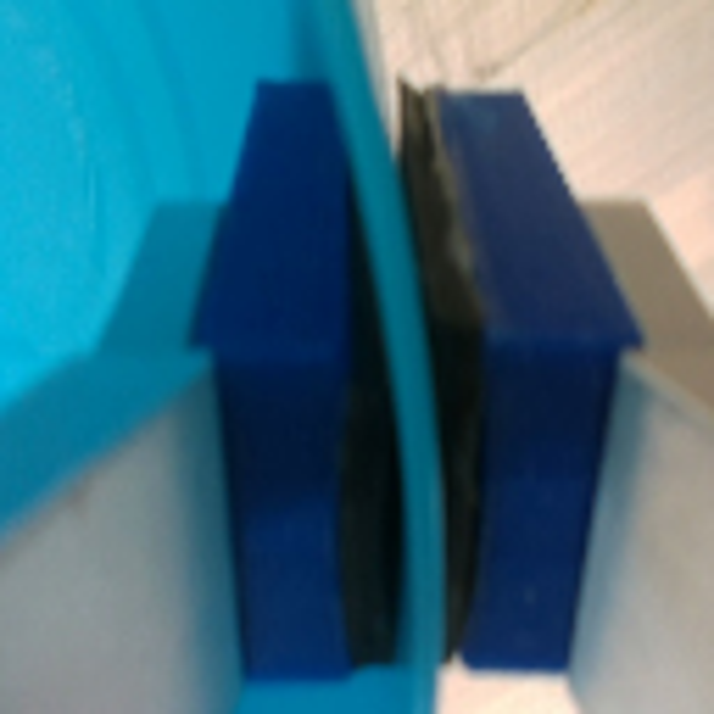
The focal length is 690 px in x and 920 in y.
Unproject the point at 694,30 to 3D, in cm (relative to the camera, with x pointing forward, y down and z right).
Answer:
(28.4, -9.9, 13.8)

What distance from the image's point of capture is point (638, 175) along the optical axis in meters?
0.302

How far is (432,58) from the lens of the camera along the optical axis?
275 millimetres

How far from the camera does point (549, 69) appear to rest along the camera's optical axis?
0.281m

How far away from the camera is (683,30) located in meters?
0.283

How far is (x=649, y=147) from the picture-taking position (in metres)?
0.299

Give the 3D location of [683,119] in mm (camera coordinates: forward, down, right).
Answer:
(296, -75, 139)

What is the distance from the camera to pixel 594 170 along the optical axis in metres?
0.299

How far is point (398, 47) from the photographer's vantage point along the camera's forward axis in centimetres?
27.2

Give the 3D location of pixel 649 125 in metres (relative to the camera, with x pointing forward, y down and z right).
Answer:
(0.295, -0.073, 0.124)

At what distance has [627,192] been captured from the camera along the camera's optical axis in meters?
0.304

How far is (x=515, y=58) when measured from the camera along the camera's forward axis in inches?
10.96
